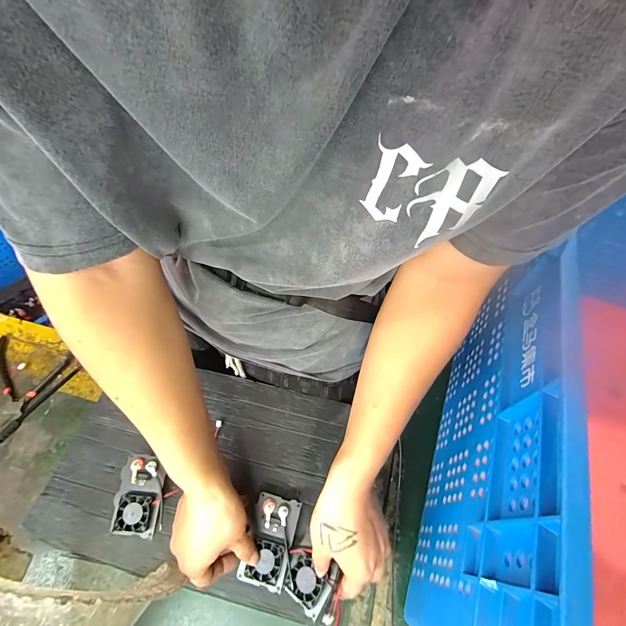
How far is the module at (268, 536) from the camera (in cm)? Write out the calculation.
Opposite edges: (280, 496), (257, 586)
True size: about 11.2 cm
Apparent size = sqrt((280 - 257)^2 + (586 - 496)^2) = 93 px
Focal length: about 330 px
Distance from the camera = focal length * true size / apparent size = 330 * 11.2 / 93 = 39.7 cm
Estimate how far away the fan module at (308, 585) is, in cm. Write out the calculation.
Opposite edges: (334, 561), (310, 619)
True size: about 7.1 cm
Apparent size = sqrt((334 - 310)^2 + (619 - 561)^2) = 63 px
Distance from the camera = focal length * true size / apparent size = 330 * 7.1 / 63 = 37.2 cm
